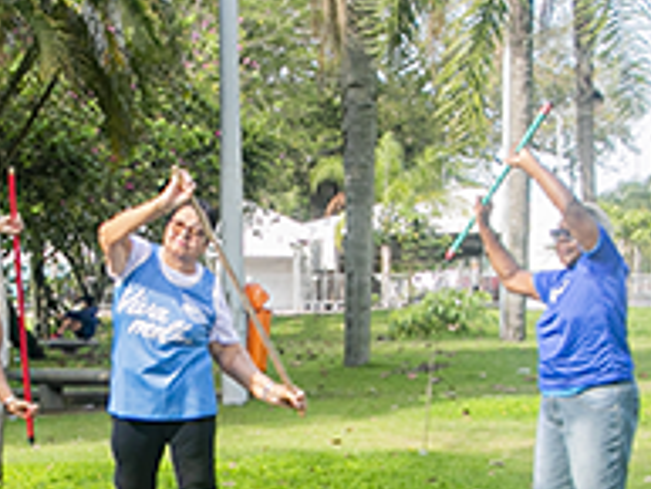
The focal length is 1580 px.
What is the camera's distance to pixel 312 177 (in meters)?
51.1

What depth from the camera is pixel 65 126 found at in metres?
24.0

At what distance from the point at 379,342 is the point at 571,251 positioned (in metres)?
25.3

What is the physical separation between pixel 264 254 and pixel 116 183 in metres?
27.8

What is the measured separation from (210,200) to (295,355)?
13.6 feet

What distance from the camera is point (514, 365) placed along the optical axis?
24903 millimetres

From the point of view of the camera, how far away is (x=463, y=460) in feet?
43.1

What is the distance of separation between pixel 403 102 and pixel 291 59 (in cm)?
701

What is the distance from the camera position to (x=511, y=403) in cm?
1838

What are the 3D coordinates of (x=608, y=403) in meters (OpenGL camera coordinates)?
(1.15, -0.65, -6.59)

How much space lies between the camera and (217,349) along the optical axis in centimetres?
709

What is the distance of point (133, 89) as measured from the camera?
1968cm

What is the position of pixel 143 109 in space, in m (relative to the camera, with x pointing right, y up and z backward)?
(-2.68, 1.96, -22.88)

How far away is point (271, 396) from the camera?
664cm

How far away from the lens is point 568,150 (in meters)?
51.5

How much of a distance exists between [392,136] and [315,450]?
3556 centimetres

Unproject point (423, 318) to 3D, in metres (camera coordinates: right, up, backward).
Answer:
(2.03, -1.60, -33.93)
